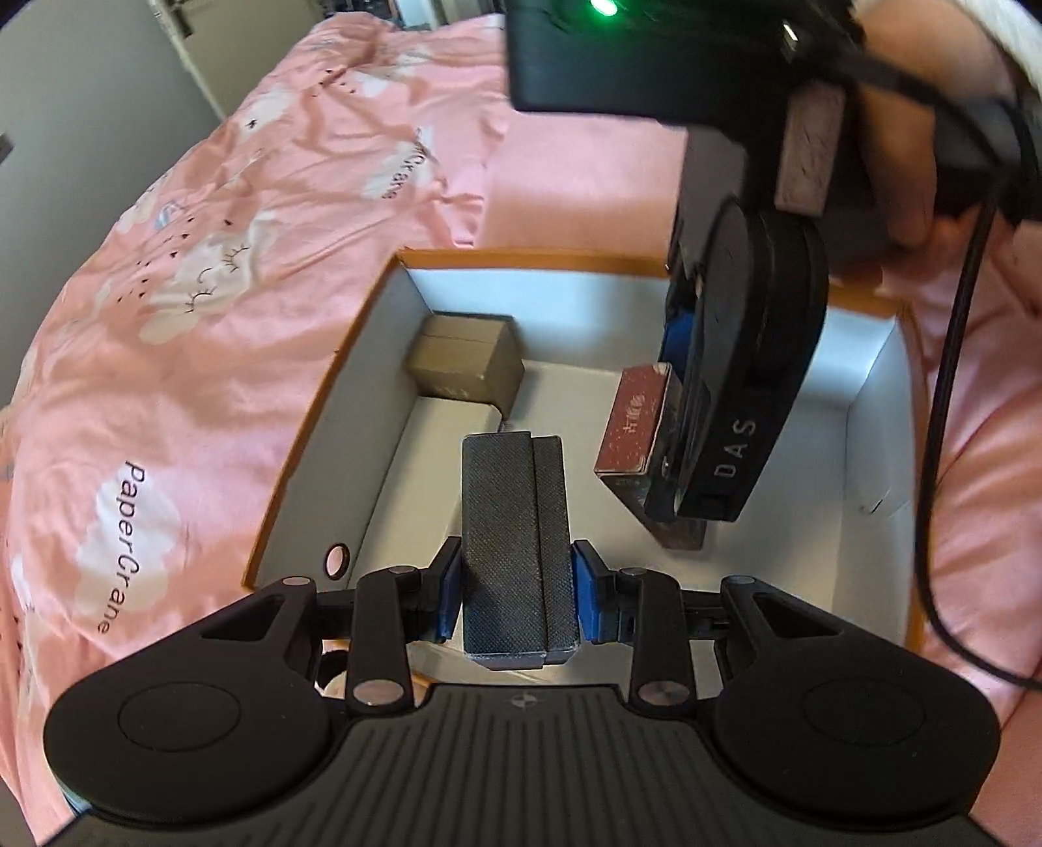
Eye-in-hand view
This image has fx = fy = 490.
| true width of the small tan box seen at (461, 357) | 5.6cm |
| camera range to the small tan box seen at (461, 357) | 30.5cm |
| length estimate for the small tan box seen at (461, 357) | 7.9cm |
